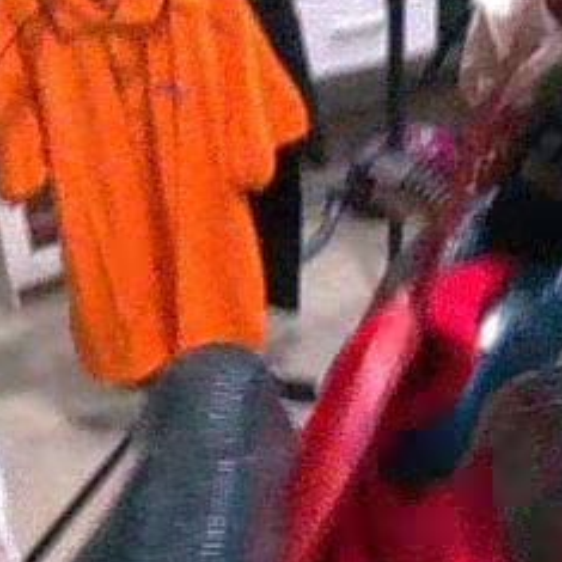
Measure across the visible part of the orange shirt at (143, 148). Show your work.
Real span ~ 35.3 cm
Opposite edges: (52, 194), (288, 77)
Span in pixels = sqrt((288 - 52)**2 + (194 - 77)**2) = 263 px
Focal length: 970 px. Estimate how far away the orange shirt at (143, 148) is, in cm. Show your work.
Distance = focal length * real span / span in pixels = 970 * 35.3 / 263 = 130.2 cm
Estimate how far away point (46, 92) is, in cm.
125.5
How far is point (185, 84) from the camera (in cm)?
126.4
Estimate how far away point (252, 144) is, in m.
1.28
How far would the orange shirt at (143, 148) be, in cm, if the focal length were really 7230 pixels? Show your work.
Distance = focal length * real span / span in pixels = 7230 * 35.3 / 263 = 970.4 cm
